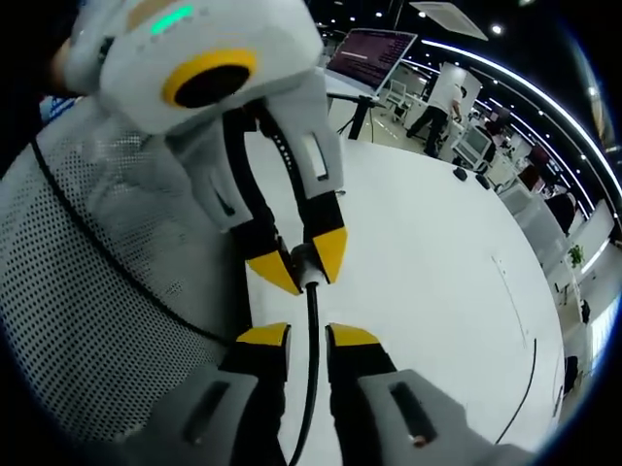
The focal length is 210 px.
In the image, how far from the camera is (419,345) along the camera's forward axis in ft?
0.712

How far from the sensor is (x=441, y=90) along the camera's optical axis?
7.329 feet

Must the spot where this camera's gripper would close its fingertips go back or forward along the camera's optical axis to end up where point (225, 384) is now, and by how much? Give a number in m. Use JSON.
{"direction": "back", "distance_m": 0.072}

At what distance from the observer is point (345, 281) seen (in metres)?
0.257

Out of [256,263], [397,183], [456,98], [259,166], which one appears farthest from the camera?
[456,98]

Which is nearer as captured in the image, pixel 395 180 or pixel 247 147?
pixel 247 147

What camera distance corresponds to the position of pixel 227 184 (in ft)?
0.317

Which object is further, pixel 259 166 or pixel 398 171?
pixel 398 171

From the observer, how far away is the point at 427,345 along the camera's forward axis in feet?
0.716

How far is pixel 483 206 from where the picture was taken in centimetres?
55.1

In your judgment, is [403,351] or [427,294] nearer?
[403,351]

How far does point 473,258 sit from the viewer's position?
1.154ft

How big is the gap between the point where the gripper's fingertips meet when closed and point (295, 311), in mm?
99

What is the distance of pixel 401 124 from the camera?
3.629 m

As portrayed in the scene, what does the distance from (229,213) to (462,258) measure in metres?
0.432

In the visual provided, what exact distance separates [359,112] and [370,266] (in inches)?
22.52

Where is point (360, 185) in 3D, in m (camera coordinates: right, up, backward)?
(0.097, 0.101, -0.399)

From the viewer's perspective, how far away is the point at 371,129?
8.812 feet

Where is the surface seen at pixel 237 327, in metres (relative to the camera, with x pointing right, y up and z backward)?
(-0.082, -0.102, -0.201)

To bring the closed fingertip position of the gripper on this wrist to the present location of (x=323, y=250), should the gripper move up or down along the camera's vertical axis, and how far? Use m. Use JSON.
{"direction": "up", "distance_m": 0.052}

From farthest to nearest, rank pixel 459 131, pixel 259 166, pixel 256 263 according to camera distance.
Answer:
1. pixel 459 131
2. pixel 259 166
3. pixel 256 263

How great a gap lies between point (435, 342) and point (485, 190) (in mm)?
846

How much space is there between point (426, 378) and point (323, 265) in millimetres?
222

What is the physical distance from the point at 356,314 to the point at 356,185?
25.7cm

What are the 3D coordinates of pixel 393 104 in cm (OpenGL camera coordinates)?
(180.6, 292.4, -363.1)

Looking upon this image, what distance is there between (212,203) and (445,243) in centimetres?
41.6

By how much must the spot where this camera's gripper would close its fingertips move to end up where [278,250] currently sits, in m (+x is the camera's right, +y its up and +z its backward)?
(-0.025, 0.052, -0.001)
